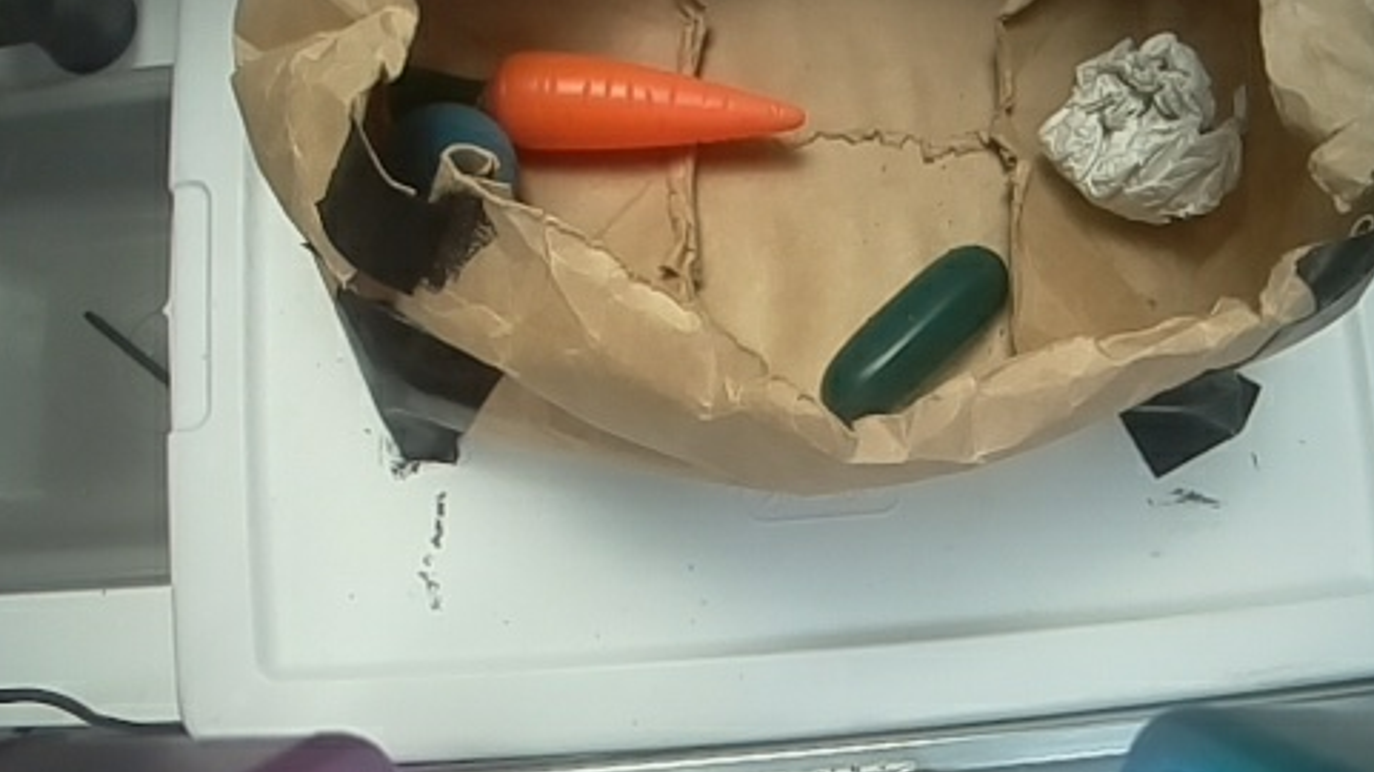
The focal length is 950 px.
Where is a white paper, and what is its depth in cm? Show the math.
Pixel: (1144, 124)
Edge pixels: (1086, 197), (1207, 76)
Span in pixels = sqrt((1207 - 1086)^2 + (197 - 76)^2) = 171 px
Physical span: about 4.7 cm
Distance from the camera = focal length * physical span / span in pixels = 950 * 4.7 / 171 = 26.1 cm
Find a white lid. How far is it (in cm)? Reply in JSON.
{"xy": [801, 579], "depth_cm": 29.5}
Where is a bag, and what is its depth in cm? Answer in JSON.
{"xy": [689, 381], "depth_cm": 17.2}
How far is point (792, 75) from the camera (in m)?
0.311
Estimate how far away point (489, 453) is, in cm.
30.2
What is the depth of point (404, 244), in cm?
18.2
